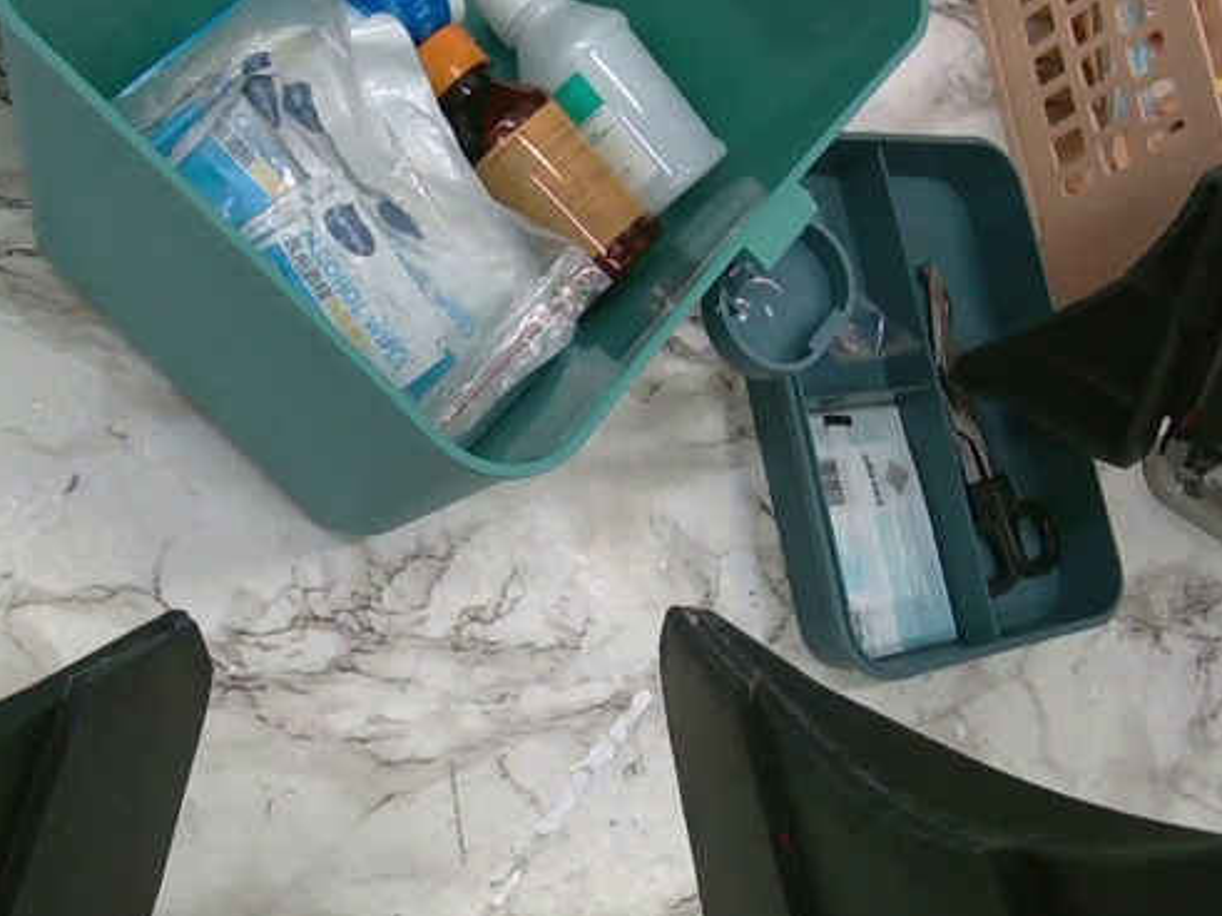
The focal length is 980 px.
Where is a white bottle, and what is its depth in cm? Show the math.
Location: (578, 48)
Opposite edges: (564, 108), (636, 38)
Span in the image = sqrt((636 - 564)**2 + (108 - 38)**2) = 100 px
Actual span ~ 3.5 cm
Depth = focal length * actual span / span in the image = 980 * 3.5 / 100 = 34.3 cm
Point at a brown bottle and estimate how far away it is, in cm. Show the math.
Location: (538, 170)
Opposite edges: (429, 38), (625, 266)
Span in the image = sqrt((625 - 429)**2 + (266 - 38)**2) = 301 px
Actual span ~ 9.8 cm
Depth = focal length * actual span / span in the image = 980 * 9.8 / 301 = 31.9 cm
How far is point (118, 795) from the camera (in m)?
0.112
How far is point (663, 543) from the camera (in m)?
0.358
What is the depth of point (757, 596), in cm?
36.9
